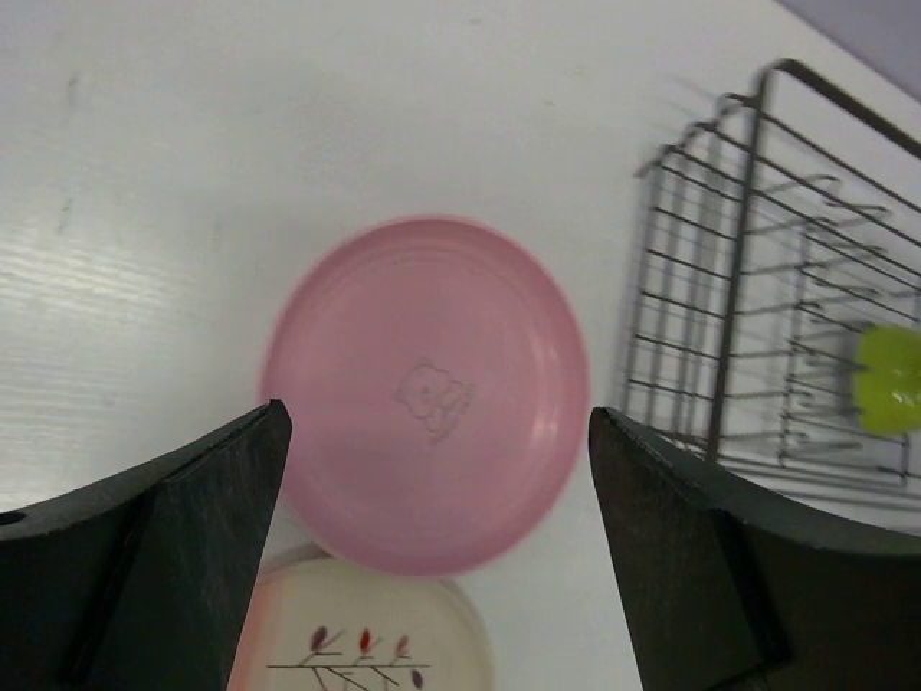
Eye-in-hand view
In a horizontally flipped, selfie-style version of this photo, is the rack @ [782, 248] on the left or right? left
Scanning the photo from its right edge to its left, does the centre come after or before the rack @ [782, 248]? after
